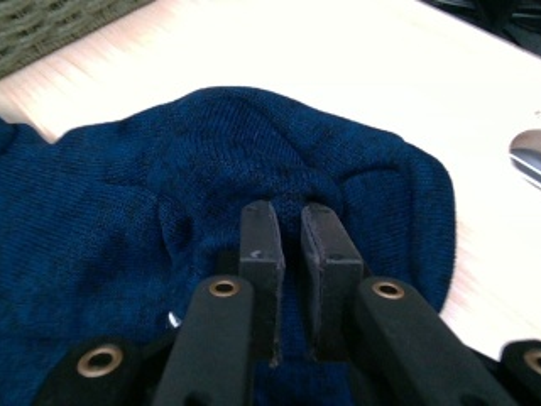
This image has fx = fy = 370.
Quick one: depth of the blue cardigan at (144, 220)?
Its depth is about 0.145 metres.
Please report the distance between the lens and the spot at pixel (409, 44).
0.272 metres or so.
distance camera the spot at pixel (524, 115)
About 0.243 metres from the camera.
For the log: distance between the spot at pixel (516, 151) and the blue cardigan at (144, 220)?
Looks like 0.228 metres.
0.15 metres — is the spot at pixel (384, 95) closer than that to the camera? Answer yes or no.
no
